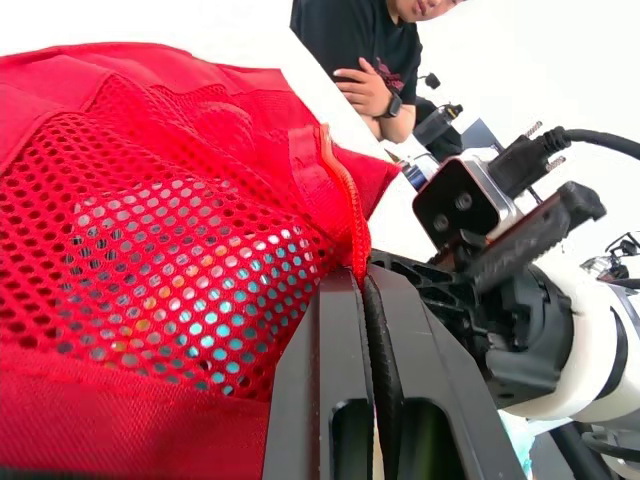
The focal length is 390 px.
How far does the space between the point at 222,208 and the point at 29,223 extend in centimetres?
5.0

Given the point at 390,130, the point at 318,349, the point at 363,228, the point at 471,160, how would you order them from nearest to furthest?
1. the point at 318,349
2. the point at 363,228
3. the point at 471,160
4. the point at 390,130

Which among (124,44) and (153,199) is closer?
(153,199)

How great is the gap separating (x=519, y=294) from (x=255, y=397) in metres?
0.097

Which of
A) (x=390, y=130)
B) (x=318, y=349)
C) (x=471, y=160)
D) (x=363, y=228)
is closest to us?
(x=318, y=349)

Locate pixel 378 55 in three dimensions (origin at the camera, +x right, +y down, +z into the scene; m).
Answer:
(0.134, -0.452, 0.964)

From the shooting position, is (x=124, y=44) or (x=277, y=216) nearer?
(x=277, y=216)

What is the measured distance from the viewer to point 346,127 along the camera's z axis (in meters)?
0.615

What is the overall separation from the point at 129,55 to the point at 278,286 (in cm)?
15.7

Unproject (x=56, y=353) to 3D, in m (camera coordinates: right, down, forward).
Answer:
(-0.057, 0.024, 0.083)

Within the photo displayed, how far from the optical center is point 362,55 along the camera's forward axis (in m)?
0.939

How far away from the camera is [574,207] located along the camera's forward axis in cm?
13.5

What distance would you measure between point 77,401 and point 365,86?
914mm

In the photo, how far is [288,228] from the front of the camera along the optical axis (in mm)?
119

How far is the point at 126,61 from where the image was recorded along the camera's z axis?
186 mm

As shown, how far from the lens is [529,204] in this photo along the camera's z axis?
171 millimetres

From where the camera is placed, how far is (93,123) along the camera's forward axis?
13.4 cm

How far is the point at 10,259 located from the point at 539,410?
0.190 metres

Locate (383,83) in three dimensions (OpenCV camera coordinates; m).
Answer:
(0.140, -0.366, 0.922)

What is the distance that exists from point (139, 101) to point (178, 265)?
0.076m

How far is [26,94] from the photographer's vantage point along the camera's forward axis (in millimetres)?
146

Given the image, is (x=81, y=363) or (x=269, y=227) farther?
(x=269, y=227)

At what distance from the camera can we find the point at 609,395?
0.168m
